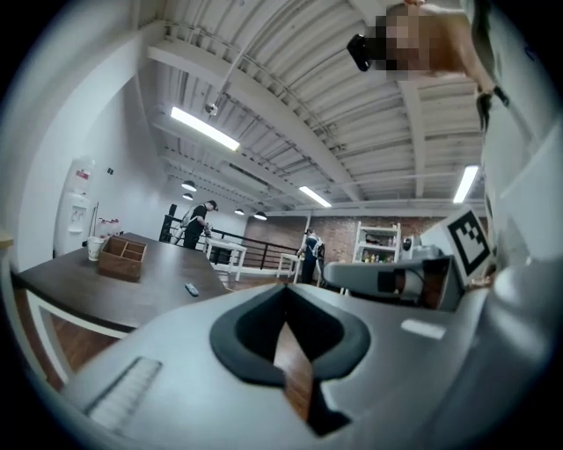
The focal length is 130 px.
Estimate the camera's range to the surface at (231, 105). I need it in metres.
1.72 m.
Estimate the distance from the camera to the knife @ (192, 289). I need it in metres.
0.48 m.
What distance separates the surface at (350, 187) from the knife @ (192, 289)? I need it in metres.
3.51 m.
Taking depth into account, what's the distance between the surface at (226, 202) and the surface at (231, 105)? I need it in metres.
4.07 m.
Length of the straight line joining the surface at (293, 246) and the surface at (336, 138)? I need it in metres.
3.98 m.
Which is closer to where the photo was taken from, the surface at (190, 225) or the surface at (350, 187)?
The surface at (190, 225).
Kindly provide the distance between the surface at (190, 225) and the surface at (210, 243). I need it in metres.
0.52 m.
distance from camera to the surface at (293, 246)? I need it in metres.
5.12 m.
